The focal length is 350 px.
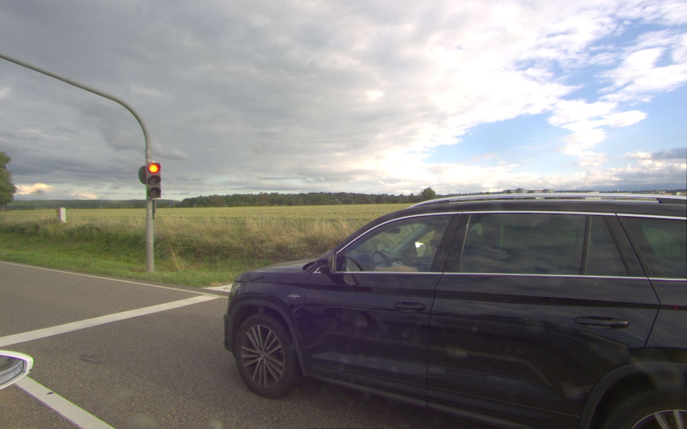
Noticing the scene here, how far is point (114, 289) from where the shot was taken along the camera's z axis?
8.08 meters

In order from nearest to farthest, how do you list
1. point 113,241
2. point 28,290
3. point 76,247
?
point 28,290 < point 113,241 < point 76,247

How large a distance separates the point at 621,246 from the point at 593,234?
18cm

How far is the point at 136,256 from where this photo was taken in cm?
1650

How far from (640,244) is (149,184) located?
40.4 ft

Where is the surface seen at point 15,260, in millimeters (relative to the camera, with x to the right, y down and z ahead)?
(-13802, 1589, 14769)

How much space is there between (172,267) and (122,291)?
466 centimetres

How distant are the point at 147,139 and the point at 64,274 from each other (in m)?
4.67

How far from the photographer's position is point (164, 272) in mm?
10123

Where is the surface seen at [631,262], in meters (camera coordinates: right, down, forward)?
(1.54, 0.21, 1.88)

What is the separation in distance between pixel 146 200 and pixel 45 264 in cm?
552

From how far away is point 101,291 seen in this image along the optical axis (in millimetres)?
7878

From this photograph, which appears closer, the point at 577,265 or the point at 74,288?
the point at 577,265

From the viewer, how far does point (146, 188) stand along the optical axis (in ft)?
37.4

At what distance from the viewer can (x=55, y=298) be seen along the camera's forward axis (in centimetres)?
720

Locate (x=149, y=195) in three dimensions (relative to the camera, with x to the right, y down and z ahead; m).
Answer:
(-6.28, -0.79, 11.35)

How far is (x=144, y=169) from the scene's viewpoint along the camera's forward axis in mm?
11483

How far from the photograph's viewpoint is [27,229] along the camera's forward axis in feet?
86.4

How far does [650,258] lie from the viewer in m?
1.81

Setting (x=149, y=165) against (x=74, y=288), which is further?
(x=149, y=165)

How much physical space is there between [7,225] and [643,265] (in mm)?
40733

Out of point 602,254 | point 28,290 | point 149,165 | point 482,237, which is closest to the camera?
point 602,254
